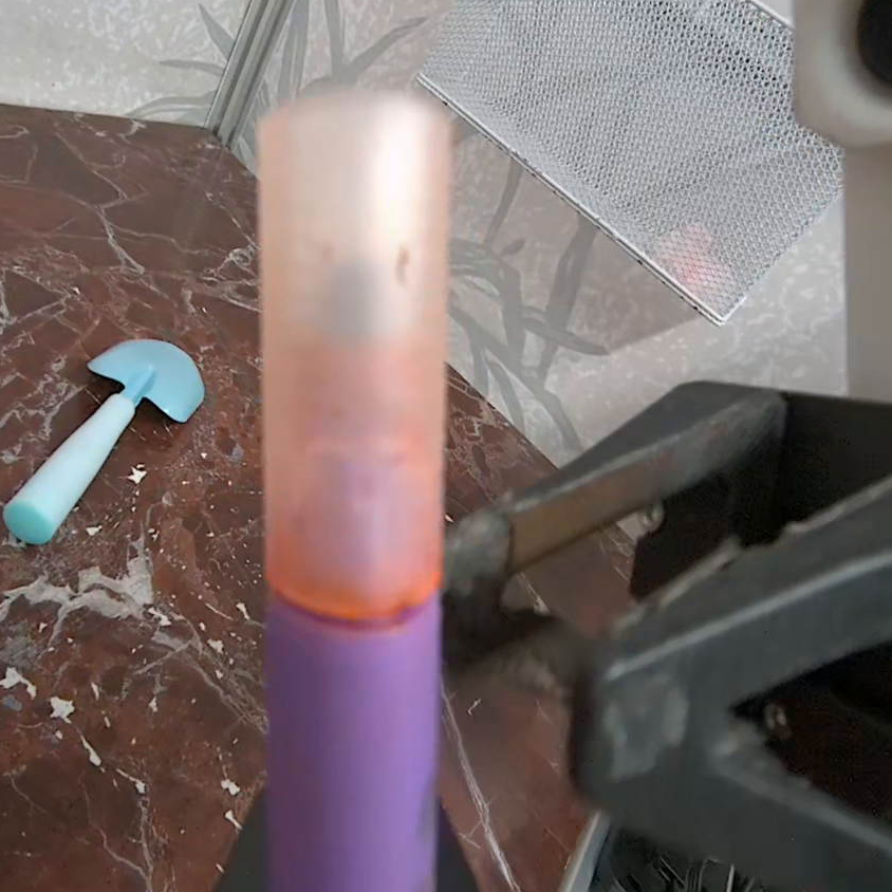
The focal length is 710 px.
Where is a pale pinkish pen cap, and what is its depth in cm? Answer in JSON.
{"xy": [352, 152], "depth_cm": 4.9}
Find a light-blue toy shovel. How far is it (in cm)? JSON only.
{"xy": [155, 372], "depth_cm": 46.3}
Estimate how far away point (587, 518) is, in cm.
11.4
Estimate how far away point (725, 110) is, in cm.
57.3
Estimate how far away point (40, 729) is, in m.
0.299
